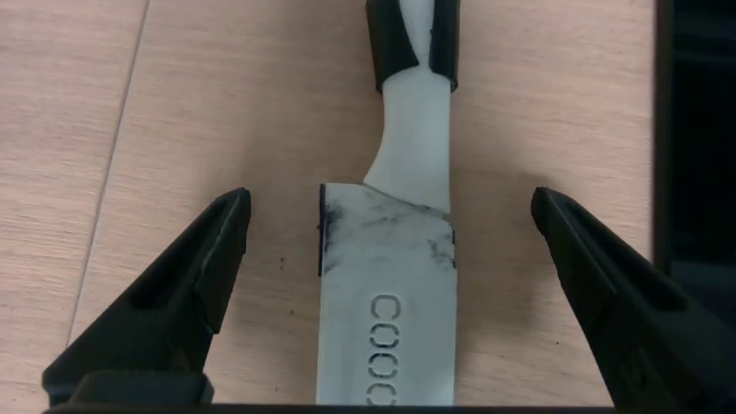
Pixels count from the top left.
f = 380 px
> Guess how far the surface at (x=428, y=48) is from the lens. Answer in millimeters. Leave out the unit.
118
